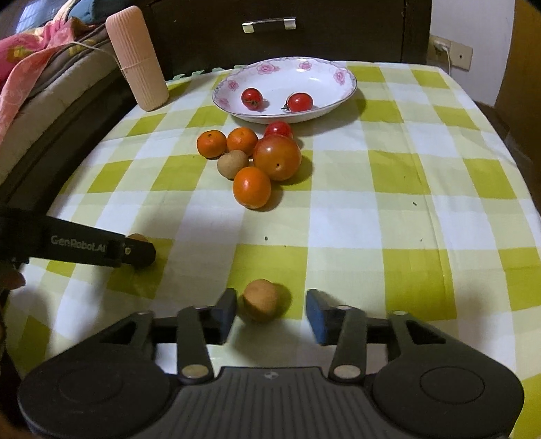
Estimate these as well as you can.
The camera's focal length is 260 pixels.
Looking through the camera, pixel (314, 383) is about 2.0 in away.
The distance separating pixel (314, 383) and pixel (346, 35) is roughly 18.3 in.
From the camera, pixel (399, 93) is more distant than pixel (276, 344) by 6.0 in.
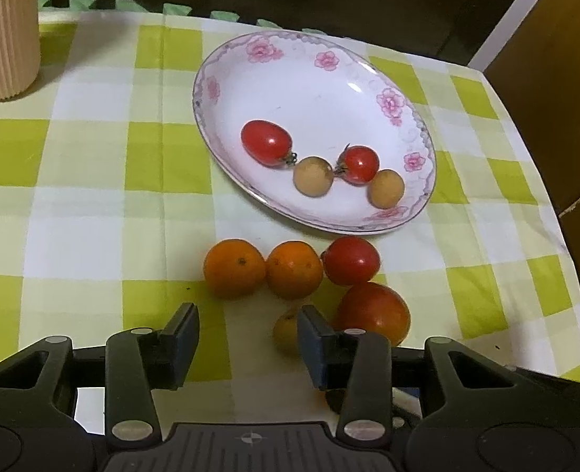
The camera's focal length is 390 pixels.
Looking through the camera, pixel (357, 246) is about 8.8 in away.
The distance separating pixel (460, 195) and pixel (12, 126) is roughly 13.8 in.
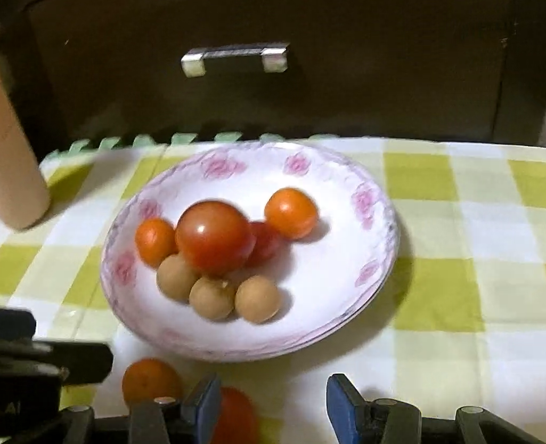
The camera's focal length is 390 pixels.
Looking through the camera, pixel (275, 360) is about 8.0 in away.
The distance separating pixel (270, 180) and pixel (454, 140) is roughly 6.8 in.
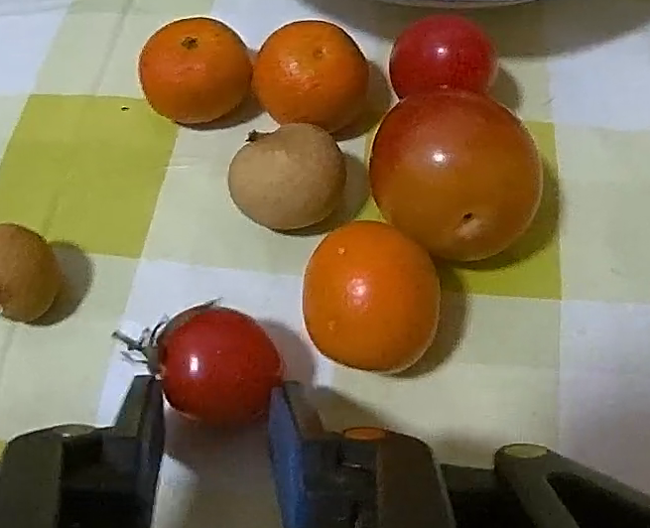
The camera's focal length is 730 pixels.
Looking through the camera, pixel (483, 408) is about 6.7 in away.
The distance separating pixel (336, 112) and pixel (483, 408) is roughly 3.4 in.
